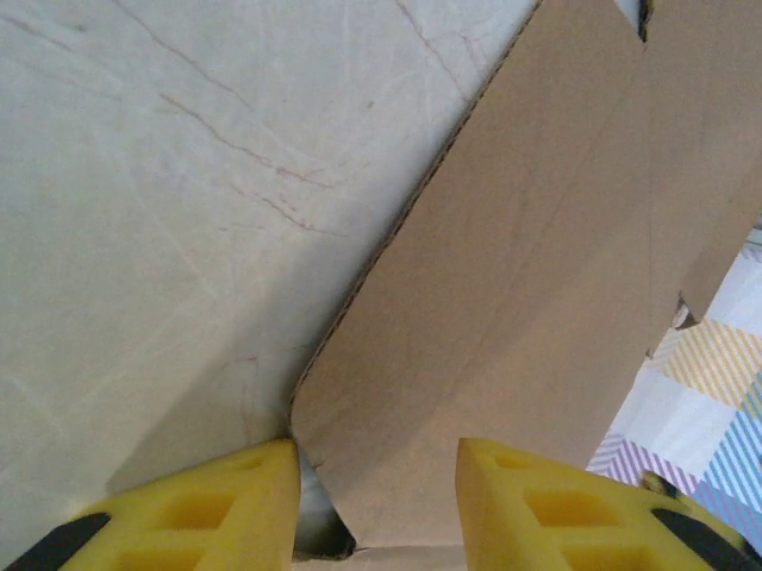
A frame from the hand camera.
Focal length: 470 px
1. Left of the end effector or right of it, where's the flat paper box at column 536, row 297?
right
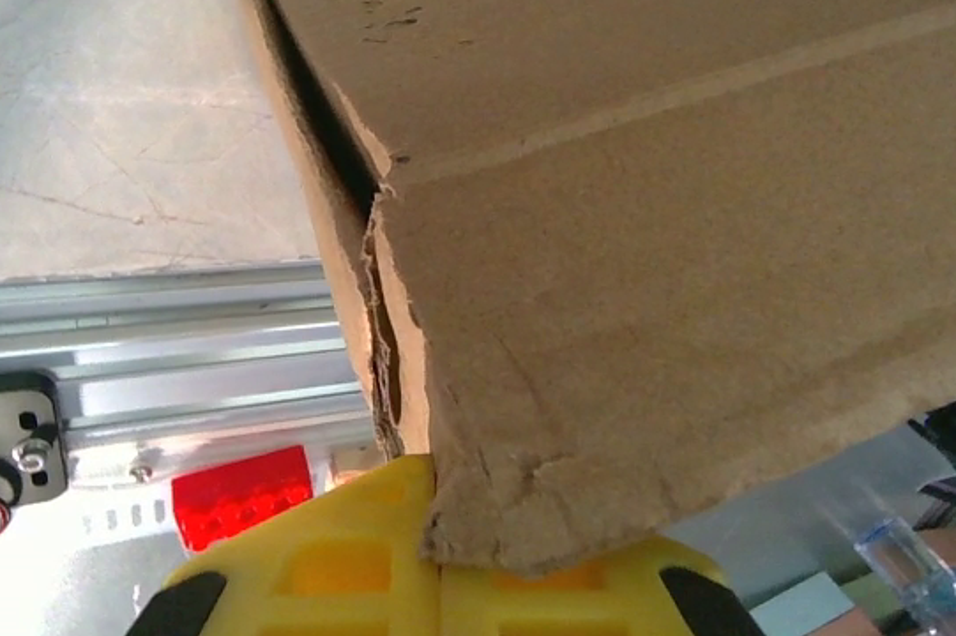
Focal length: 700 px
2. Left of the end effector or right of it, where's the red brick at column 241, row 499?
left
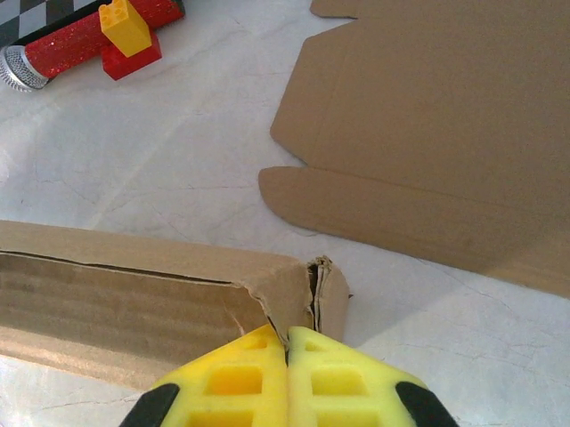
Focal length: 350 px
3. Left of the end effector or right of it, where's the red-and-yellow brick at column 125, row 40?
left
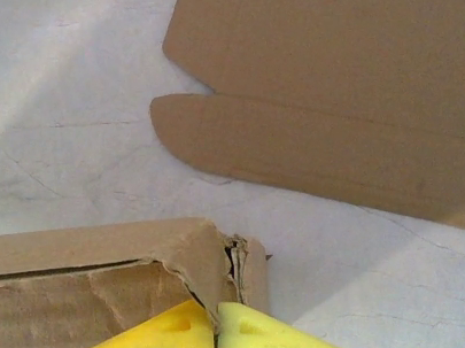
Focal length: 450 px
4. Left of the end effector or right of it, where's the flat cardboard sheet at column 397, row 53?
right
